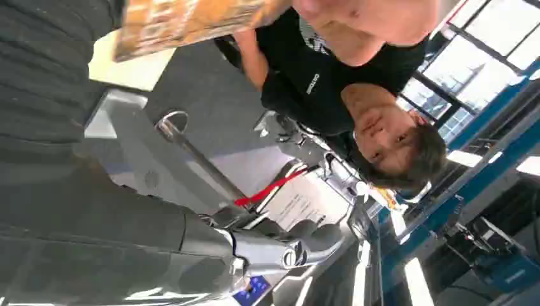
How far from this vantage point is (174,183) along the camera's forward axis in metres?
1.351
